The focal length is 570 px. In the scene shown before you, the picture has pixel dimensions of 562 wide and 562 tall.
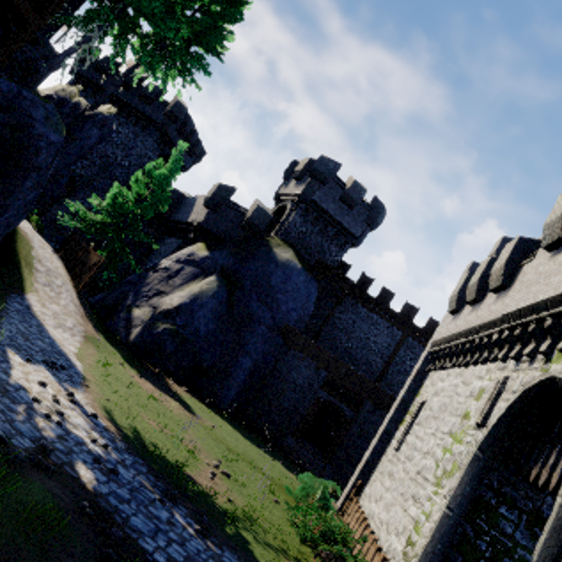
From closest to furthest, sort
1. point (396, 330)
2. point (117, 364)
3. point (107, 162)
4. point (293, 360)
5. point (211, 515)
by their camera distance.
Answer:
point (211, 515) < point (117, 364) < point (293, 360) < point (396, 330) < point (107, 162)

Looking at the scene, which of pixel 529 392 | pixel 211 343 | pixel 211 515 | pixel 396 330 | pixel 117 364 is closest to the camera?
pixel 529 392

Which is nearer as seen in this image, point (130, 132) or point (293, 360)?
point (293, 360)

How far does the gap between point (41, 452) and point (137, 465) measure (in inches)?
136

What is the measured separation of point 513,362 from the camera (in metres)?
15.4

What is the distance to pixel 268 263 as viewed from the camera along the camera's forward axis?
3663 cm

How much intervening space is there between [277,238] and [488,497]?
27.3 m

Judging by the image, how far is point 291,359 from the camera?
34.8 m

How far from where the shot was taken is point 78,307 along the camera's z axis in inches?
1079

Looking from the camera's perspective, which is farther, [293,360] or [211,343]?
[293,360]

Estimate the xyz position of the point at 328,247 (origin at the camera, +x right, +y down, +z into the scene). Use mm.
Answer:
(3516, -2649, 41005)

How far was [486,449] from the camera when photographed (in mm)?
13566

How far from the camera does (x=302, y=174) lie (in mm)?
41439

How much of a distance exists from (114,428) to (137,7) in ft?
46.9

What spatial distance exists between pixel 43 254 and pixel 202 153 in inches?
1308

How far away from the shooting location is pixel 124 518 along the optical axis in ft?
35.6

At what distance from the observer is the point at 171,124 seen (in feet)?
163

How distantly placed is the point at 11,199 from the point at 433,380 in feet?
57.8

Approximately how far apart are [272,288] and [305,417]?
7.75 metres

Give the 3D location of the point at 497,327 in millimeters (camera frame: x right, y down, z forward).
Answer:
(6674, 1320, 17503)

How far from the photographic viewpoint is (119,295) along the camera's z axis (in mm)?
36998

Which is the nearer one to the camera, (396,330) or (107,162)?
(396,330)

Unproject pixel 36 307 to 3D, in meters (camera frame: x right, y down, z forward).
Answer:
(-9.65, 0.85, 23.62)
